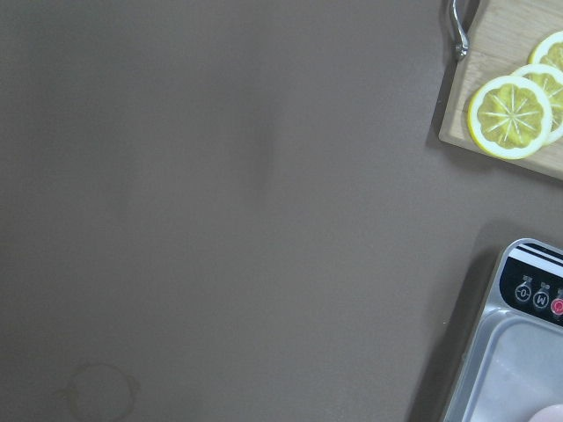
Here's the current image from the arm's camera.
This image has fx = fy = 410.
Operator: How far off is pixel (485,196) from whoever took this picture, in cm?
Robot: About 30.8 cm.
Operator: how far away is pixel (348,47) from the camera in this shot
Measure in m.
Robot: About 0.298 m.
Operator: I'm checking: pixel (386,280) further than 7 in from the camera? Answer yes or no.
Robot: Yes.
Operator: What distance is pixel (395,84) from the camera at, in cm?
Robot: About 30.1 cm.
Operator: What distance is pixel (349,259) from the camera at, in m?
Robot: About 0.297 m.
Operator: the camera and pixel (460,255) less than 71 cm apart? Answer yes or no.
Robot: Yes.
